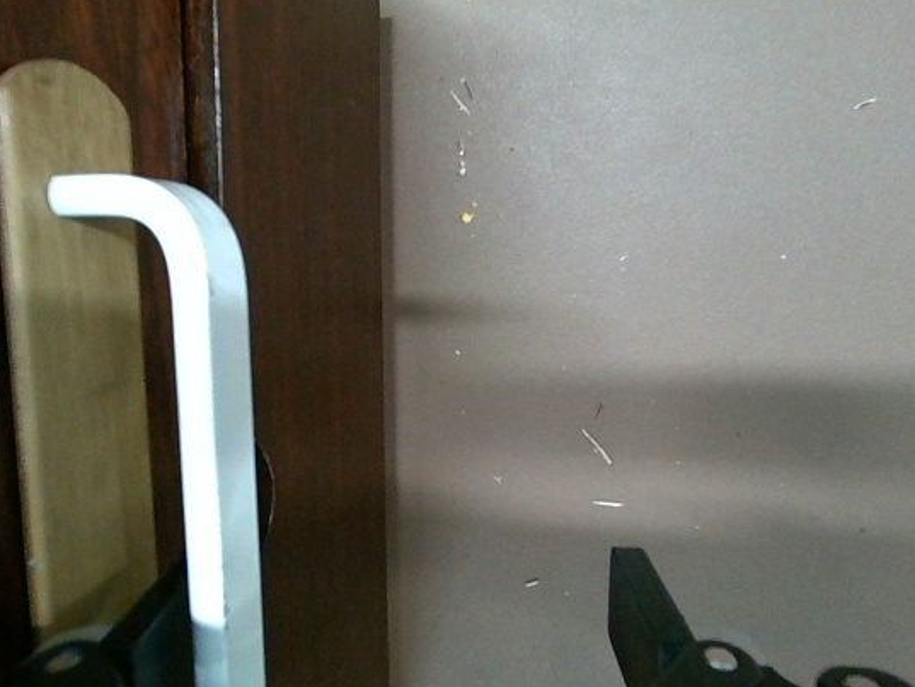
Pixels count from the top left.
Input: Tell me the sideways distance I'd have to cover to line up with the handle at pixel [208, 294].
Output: From here, 3.3cm left.
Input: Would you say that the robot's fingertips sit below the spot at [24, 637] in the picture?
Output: No.
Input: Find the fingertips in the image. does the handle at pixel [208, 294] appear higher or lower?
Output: The handle at pixel [208, 294] is higher in the image.
